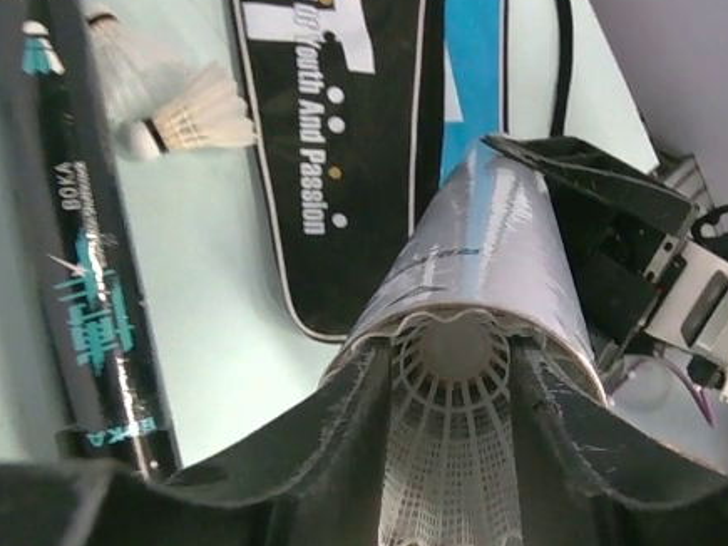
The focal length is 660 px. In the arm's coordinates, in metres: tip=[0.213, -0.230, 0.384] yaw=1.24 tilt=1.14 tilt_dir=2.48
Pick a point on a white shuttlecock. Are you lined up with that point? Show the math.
White shuttlecock: pixel (208, 114)
Going straight down, the gripper lands at: (159, 369)
Offset right in the image ≈ 0.022 m
Offset up in the image ≈ 0.175 m
Image right, in the arm's axes = (cos(yaw), sin(yaw)) = (cos(1.24), sin(1.24)) = (0.325, 0.946)
Image up, in the arm's axes = (-sin(yaw), cos(yaw)) = (-0.946, 0.325)
Move = offset right · image right + offset up · image up = 0.022 · (0.325, 0.946) + 0.175 · (-0.946, 0.325) = (-0.158, 0.078) m
New position = tip + move = (0.213, -0.230) + (-0.158, 0.078) = (0.055, -0.152) m
Distance to move = √((-0.158)² + 0.078²) = 0.176 m
Lined up (within 0.02 m)? 0.176 ≥ 0.02, so no
